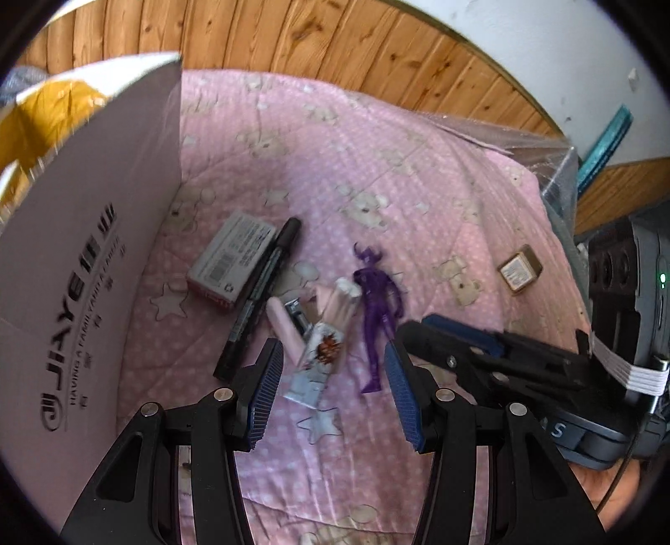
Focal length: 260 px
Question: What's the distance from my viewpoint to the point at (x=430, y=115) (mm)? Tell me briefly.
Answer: About 472 mm.

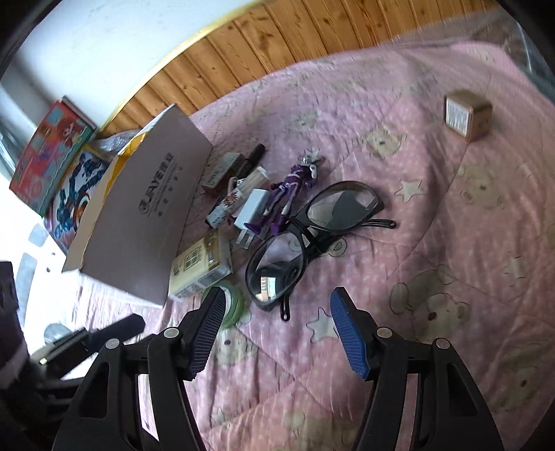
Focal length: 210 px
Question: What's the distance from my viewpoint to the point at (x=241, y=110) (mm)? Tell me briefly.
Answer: About 425 mm.

